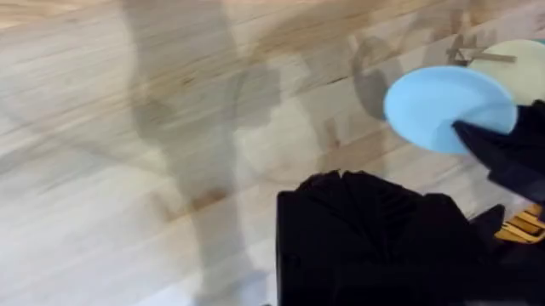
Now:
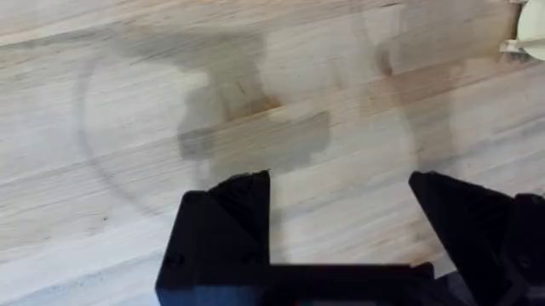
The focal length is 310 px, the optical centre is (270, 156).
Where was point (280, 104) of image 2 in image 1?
[225, 195]
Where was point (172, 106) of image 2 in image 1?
[103, 222]
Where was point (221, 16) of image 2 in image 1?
[148, 122]
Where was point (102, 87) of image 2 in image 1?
[12, 220]
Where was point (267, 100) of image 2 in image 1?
[211, 194]
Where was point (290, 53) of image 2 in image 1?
[233, 145]
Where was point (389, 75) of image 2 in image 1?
[336, 147]
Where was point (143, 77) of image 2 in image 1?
[62, 201]
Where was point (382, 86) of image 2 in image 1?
[330, 158]
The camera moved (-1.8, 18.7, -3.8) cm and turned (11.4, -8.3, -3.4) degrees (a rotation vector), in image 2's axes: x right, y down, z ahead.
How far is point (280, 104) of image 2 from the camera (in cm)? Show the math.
Same point in image 1: (225, 195)
Lens distortion: small
With the camera's turn undone = (225, 195) rotated by (-11.4, 8.3, 3.4) degrees = (265, 258)
Shift in y = 258 - 104 = 154 px
Pixels from centre = 258 - 156 = 102 px
Depth = (focal length * move down - pixels from centre * move ahead) / shift = (310 * 18.7 - 102 * (-3.8)) / 154 = (5797 - (-387.6)) / 154 = 6184.6 / 154 = 40.2 cm
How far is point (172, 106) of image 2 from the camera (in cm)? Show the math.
Same point in image 1: (103, 222)
Lens distortion: small
With the camera's turn undone = (103, 222) rotated by (-11.4, 8.3, 3.4) degrees = (144, 274)
Shift in y = 274 - 106 = 168 px
Pixels from centre = 274 - 156 = 118 px
Depth = (focal length * move down - pixels from centre * move ahead) / shift = (310 * 18.7 - 118 * (-3.8)) / 168 = (5797 - (-448.4)) / 168 = 6245.4 / 168 = 37.2 cm
